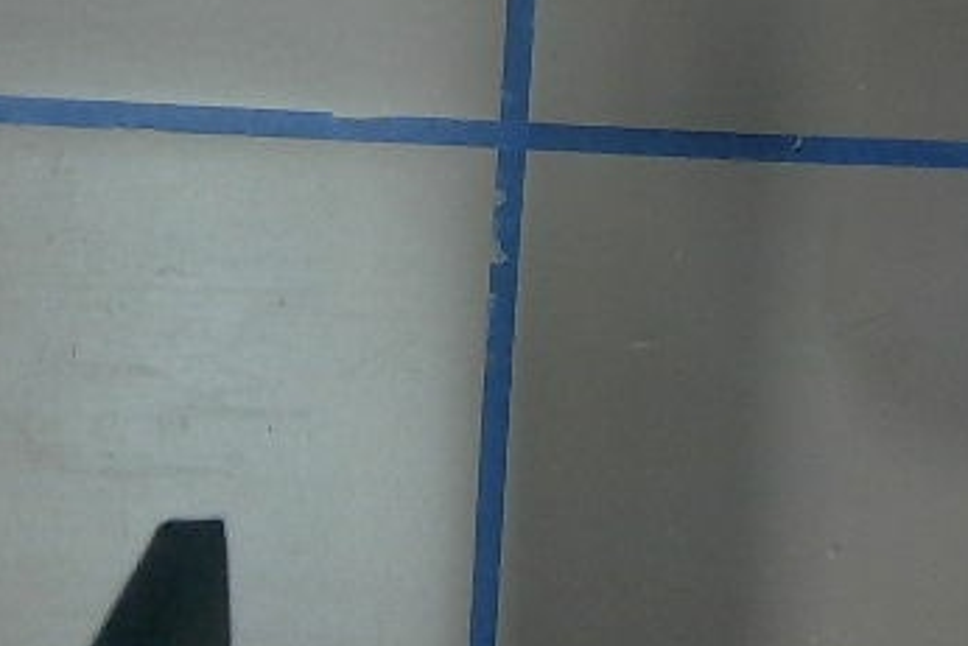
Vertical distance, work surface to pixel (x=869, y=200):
0.0 cm
